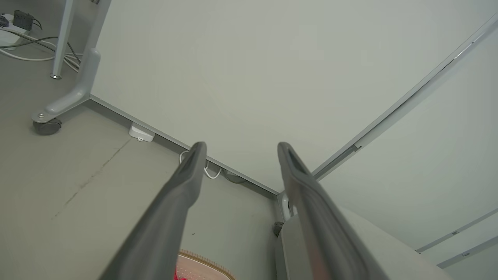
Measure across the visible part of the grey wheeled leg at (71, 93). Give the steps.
Physical size ≈ 24.7 cm
Opposite edges: (45, 123), (99, 62)
Apparent size = √((99 - 45)² + (123 - 62)²) = 81 px
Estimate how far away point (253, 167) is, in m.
0.87
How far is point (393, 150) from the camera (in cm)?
82.8
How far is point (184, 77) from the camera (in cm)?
65.0
